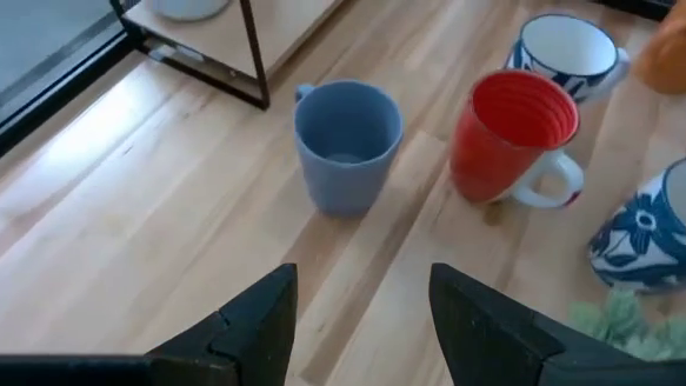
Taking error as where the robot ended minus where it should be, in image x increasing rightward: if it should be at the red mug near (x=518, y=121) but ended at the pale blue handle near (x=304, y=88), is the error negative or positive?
negative
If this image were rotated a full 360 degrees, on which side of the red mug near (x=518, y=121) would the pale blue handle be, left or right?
left
